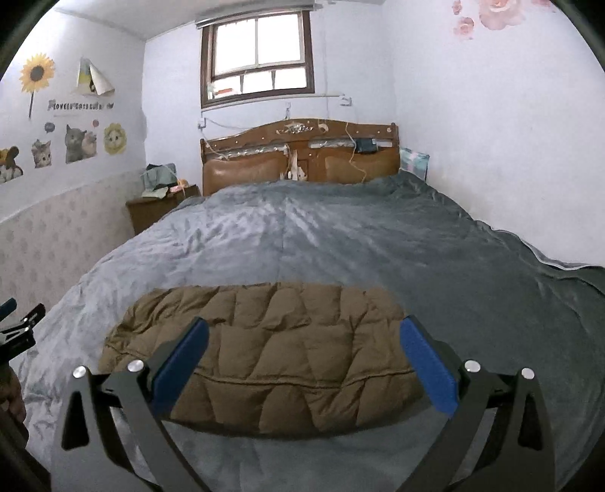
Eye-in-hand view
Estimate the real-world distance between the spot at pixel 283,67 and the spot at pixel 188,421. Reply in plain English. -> About 2510mm apart.
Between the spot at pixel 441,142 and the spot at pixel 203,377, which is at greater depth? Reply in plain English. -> The spot at pixel 441,142 is further.
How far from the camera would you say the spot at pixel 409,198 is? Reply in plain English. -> Roughly 1367mm from the viewpoint.
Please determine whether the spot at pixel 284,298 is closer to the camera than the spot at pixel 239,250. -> Yes.
